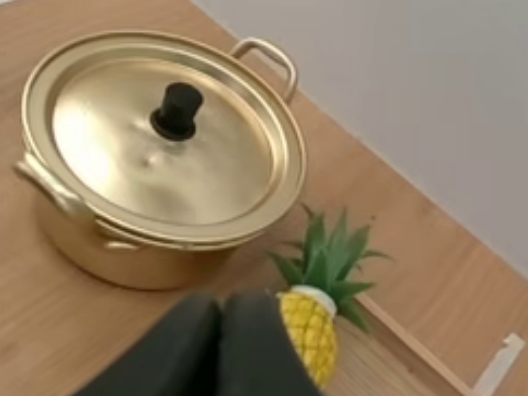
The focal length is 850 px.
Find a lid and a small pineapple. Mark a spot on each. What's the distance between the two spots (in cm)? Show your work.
Lid: pixel (170, 138), depth ~ 48.7 cm
Small pineapple: pixel (320, 294), depth ~ 46.8 cm
Offset in the image plane ~ 12.2 cm
Depth offset = 48.7 - 46.8 = 1.9 cm
Distance = sqrt(offset in the image plane**2 + depth offset**2) = sqrt(12.2**2 + 1.9**2) = 12.3 cm
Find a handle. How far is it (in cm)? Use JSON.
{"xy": [270, 51], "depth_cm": 56.9}
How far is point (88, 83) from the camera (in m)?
0.506
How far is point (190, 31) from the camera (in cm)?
70.5
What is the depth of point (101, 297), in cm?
48.1
